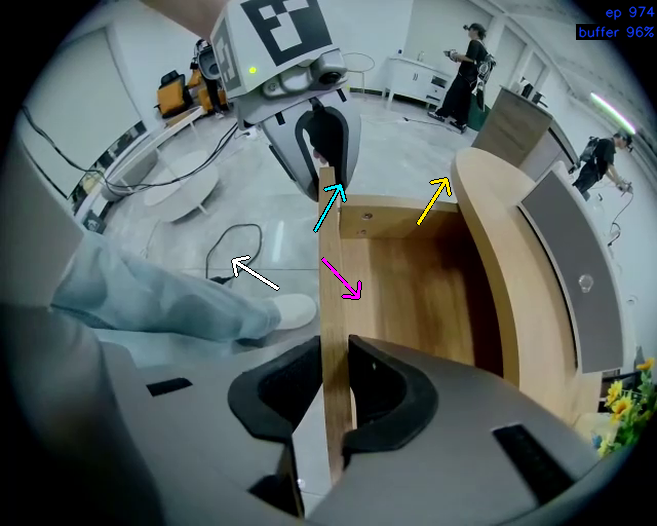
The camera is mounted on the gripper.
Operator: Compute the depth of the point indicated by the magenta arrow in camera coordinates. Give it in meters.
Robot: 0.170 m
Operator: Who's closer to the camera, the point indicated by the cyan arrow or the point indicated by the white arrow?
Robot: the point indicated by the cyan arrow
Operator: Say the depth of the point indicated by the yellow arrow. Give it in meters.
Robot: 0.870 m
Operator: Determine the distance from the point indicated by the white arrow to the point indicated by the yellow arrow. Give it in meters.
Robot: 1.361 m
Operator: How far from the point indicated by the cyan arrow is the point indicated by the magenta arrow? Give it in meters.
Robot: 0.132 m
